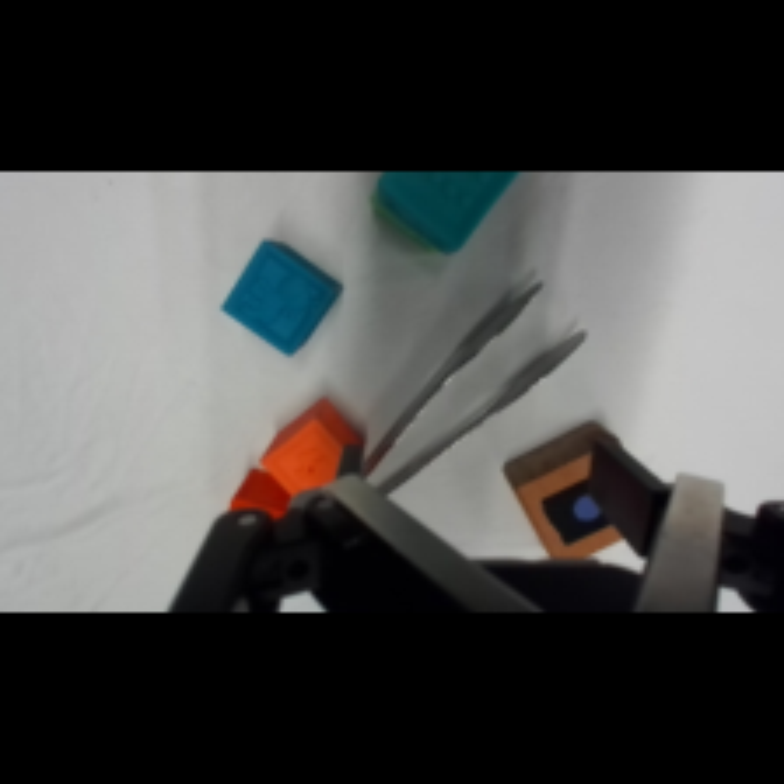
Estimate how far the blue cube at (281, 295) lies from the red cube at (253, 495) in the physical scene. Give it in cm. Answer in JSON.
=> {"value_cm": 15.5}
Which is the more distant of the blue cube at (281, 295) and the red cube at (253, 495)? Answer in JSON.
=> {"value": "red cube"}
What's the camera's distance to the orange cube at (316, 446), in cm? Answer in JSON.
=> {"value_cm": 30.9}
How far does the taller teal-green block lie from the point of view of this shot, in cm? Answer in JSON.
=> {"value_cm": 21.5}
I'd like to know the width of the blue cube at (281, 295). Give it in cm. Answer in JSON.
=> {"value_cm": 5.8}
